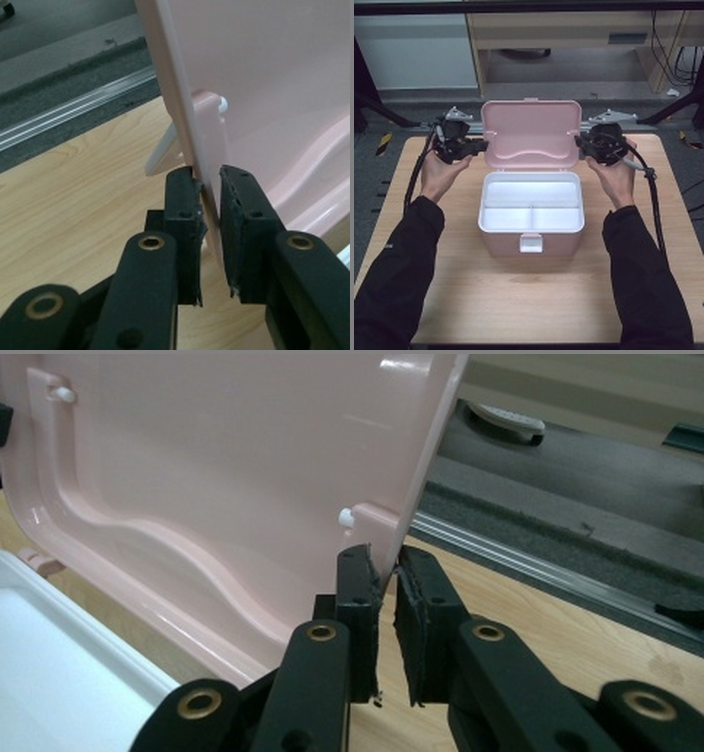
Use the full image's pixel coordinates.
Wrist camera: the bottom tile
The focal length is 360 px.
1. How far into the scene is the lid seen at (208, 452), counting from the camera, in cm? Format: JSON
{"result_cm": 17.6}
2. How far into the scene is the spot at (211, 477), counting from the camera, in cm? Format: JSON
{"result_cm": 17.9}
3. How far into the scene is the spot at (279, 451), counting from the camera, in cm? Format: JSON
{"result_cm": 16.0}
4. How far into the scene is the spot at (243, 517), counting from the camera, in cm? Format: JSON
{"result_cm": 17.6}
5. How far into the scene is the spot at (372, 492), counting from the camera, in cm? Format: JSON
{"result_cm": 13.3}
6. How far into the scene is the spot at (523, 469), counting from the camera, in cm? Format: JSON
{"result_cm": 150.0}
